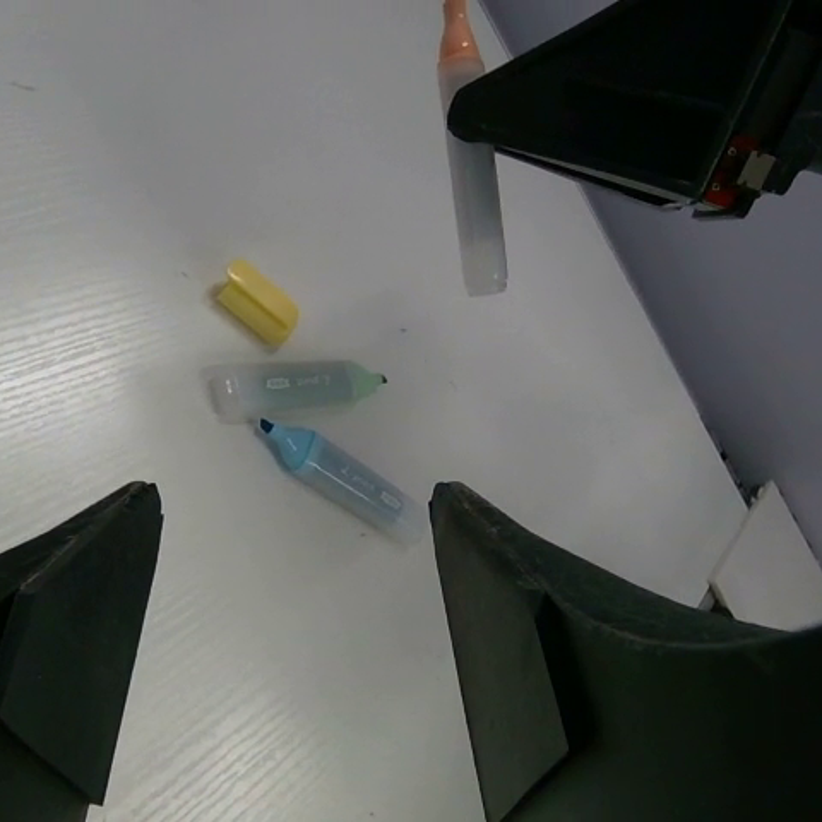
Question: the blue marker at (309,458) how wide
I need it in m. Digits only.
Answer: 0.022

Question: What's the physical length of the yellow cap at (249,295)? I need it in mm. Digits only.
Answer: 40

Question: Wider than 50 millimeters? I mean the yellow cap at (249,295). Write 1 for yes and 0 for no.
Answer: 0

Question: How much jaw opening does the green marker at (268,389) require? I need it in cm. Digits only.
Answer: 2.2

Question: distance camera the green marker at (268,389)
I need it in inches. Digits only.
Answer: 12.3

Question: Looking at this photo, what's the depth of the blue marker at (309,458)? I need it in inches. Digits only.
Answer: 12.4

